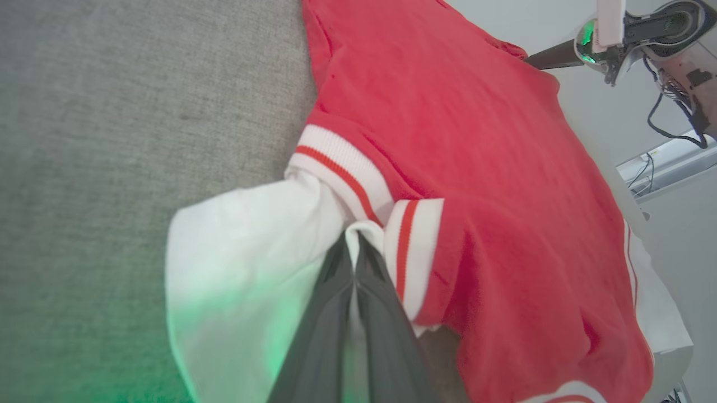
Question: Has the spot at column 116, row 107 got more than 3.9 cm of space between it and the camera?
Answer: yes

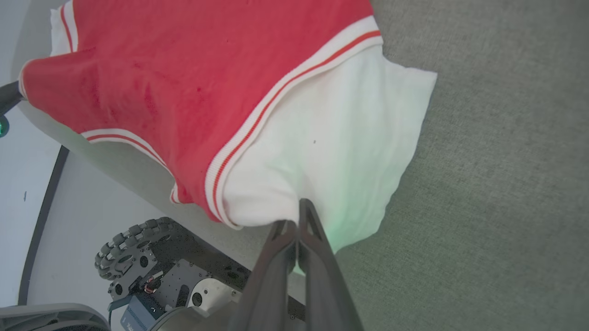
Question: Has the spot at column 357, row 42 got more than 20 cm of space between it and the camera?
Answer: no

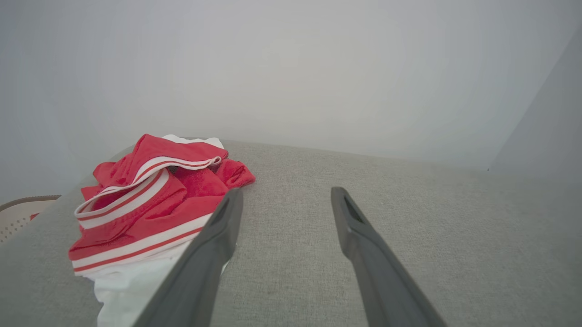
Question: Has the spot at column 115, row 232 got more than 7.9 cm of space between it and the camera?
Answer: yes

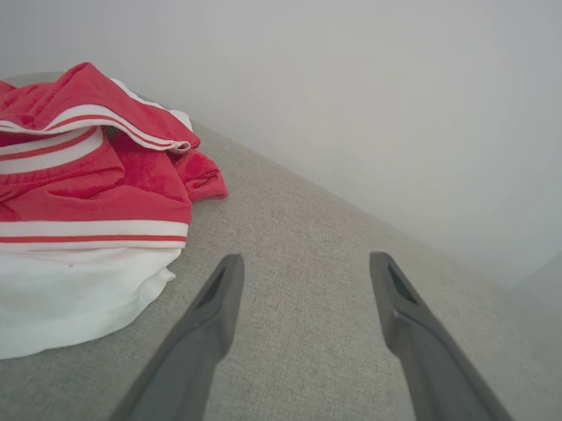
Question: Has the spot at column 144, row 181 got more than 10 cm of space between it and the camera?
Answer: yes

